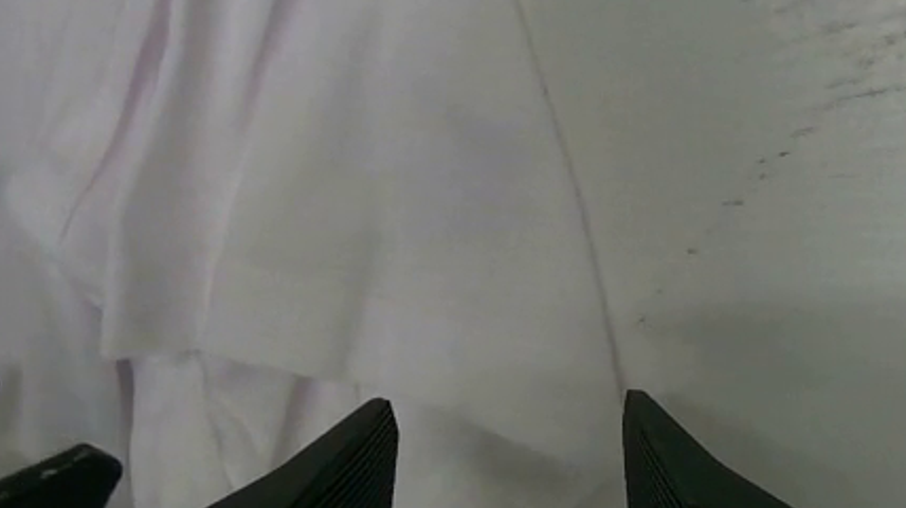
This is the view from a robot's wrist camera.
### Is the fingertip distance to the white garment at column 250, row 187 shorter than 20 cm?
Yep.

